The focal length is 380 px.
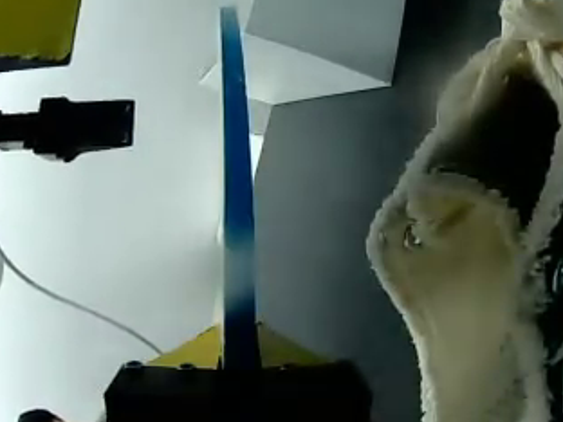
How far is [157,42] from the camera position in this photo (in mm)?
1347

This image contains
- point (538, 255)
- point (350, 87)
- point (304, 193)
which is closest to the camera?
point (538, 255)

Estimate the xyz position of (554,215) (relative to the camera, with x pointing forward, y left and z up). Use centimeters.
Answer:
(7.5, -6.6, -0.2)

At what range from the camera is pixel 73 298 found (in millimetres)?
1470

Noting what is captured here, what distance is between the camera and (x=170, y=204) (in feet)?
4.982

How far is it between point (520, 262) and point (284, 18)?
0.270m

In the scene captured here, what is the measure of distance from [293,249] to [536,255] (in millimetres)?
398

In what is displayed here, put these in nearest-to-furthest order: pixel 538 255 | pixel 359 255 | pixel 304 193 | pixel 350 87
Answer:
1. pixel 538 255
2. pixel 359 255
3. pixel 350 87
4. pixel 304 193

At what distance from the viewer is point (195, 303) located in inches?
65.28

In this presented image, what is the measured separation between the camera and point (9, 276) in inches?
51.14

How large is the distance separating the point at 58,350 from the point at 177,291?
25.14 inches

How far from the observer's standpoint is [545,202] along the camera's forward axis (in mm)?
76

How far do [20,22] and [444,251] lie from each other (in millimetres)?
146

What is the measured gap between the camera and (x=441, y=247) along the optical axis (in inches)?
5.06

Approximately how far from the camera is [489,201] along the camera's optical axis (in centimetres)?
8.6

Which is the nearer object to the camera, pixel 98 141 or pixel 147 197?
pixel 98 141

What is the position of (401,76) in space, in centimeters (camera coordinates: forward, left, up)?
(31.1, -10.8, 11.7)

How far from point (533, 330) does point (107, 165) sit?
1545mm

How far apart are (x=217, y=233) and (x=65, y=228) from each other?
65.3 cm

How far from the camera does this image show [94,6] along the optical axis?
122.8 centimetres

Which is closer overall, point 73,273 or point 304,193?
point 304,193

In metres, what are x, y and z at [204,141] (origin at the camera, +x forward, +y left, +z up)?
(1.500, 0.309, 0.281)
